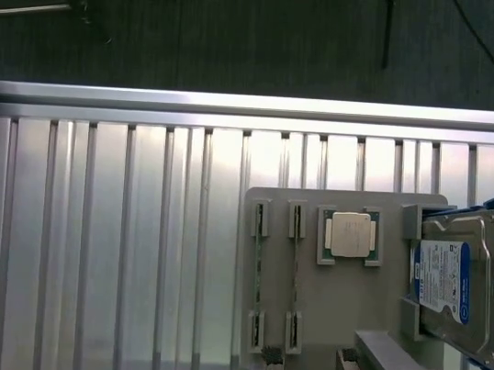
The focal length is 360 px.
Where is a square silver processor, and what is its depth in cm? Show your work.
Position in the image: (350, 234)
Endpoints: (326, 234), (371, 235)
Size in pixels = sqrt((371 - 326)^2 + (235 - 234)^2) = 45 px
True size: about 4.4 cm
Depth = focal length * true size / size in pixels = 360 * 4.4 / 45 = 35.2 cm
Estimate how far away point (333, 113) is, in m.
0.38
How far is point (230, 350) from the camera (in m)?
0.37
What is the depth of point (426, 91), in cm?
126.5
